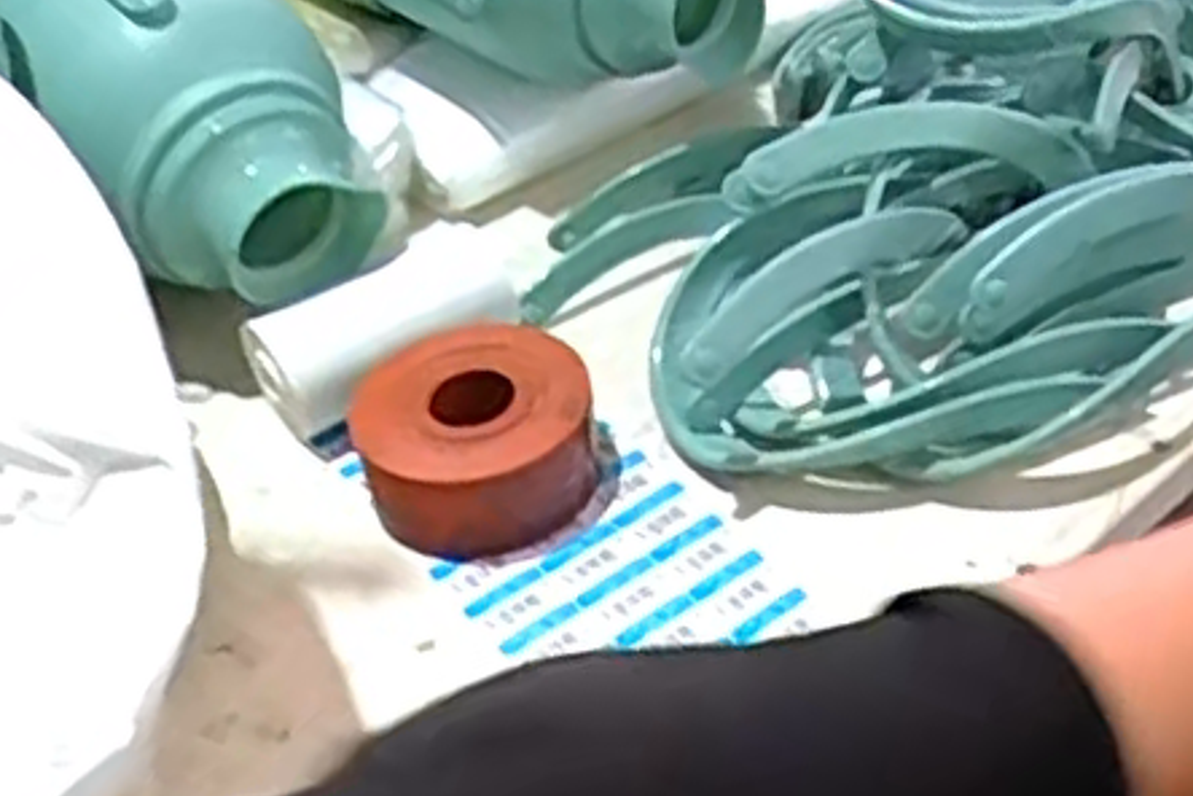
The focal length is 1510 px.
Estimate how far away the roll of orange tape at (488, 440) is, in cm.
64.9
